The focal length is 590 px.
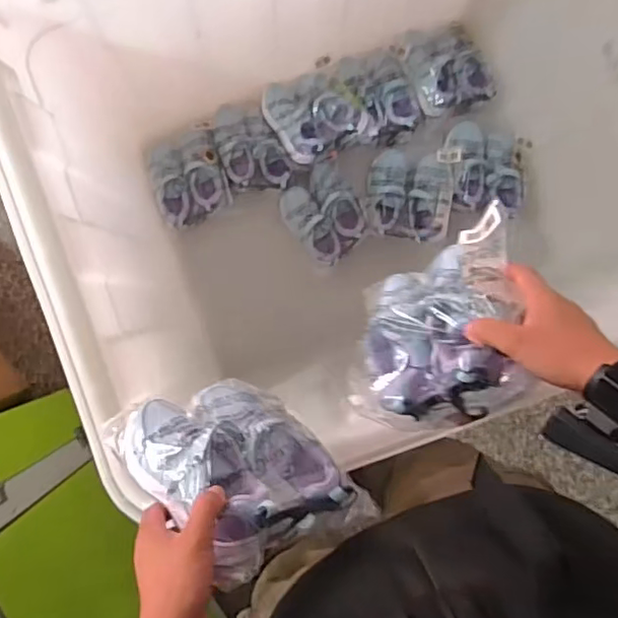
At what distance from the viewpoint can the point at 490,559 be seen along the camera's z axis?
426 mm

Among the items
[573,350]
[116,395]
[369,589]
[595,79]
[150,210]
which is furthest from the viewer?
[150,210]

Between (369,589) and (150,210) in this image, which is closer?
(369,589)

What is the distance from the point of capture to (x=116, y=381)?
0.727 m

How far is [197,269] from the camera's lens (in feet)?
4.253

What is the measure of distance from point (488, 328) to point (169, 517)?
336 millimetres

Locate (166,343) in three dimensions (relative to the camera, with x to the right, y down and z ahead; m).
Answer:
(-0.246, 0.056, 0.997)

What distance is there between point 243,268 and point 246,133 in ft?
0.965

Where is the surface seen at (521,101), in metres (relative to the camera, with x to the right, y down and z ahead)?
(0.424, -0.425, 1.239)

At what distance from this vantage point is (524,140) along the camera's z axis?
1.289m

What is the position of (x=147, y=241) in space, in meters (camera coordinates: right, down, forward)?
(-0.329, -0.139, 1.166)

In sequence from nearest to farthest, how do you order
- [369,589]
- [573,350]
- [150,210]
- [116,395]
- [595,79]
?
[369,589], [573,350], [116,395], [595,79], [150,210]

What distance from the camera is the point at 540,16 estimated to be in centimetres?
108.0

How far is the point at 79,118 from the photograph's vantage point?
95.7 centimetres

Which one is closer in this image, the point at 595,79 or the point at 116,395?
the point at 116,395

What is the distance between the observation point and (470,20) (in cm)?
125.7

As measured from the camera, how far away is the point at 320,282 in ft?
4.252

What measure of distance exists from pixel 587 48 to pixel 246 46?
0.597 metres

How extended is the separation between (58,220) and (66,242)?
3.0 cm

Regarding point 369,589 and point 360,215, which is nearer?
point 369,589

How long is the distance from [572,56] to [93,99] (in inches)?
32.34

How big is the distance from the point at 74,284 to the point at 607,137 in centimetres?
88.5

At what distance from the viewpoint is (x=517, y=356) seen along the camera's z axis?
0.512 metres
